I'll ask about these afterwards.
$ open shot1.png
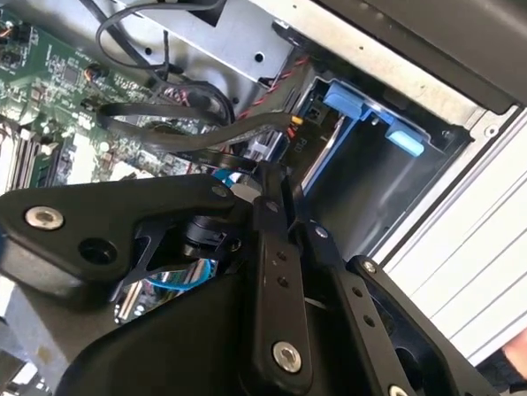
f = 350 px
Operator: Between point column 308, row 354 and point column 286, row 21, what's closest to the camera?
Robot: point column 308, row 354
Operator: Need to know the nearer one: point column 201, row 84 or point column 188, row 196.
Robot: point column 188, row 196
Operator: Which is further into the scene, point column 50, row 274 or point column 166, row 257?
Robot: point column 166, row 257
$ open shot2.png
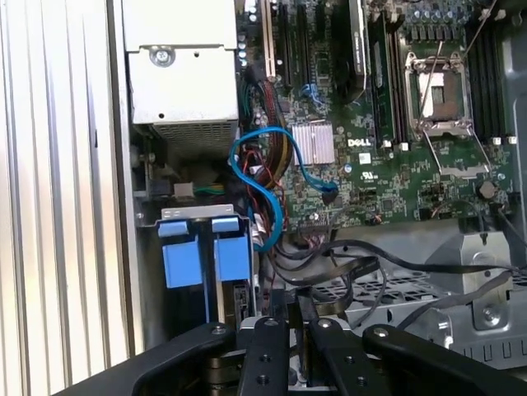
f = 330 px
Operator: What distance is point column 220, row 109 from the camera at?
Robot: approximately 19.6 cm
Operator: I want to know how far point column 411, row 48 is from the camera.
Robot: approximately 37.2 cm
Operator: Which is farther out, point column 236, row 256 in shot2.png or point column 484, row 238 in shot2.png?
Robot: point column 484, row 238 in shot2.png
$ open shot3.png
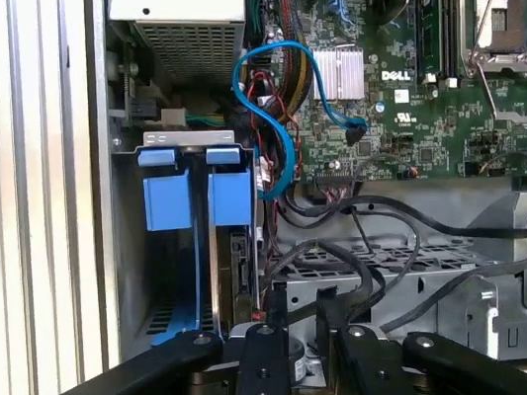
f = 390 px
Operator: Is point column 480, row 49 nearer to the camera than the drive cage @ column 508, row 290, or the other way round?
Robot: the drive cage @ column 508, row 290
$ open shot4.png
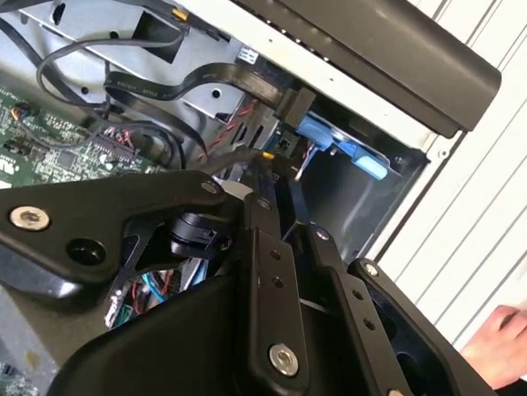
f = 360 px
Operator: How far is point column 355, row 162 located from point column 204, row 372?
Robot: approximately 12.5 cm
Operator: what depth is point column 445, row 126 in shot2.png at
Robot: approximately 36.8 cm
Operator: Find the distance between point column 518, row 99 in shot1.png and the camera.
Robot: approximately 12.9 cm
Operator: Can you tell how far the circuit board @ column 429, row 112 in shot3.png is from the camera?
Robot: approximately 34.8 cm
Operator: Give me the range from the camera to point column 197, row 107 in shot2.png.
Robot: approximately 19.4 cm
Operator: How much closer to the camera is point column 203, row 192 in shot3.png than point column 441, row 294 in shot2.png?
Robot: 8.7 cm
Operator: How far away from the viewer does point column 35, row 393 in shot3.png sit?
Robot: approximately 33.7 cm
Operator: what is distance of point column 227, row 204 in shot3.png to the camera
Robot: approximately 19.5 cm
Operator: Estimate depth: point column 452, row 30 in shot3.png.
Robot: approximately 33.6 cm
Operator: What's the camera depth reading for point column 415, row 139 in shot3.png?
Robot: approximately 34.8 cm
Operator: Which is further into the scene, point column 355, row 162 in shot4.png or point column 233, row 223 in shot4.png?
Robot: point column 355, row 162 in shot4.png
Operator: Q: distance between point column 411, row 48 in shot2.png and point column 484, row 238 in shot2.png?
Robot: approximately 22.7 cm
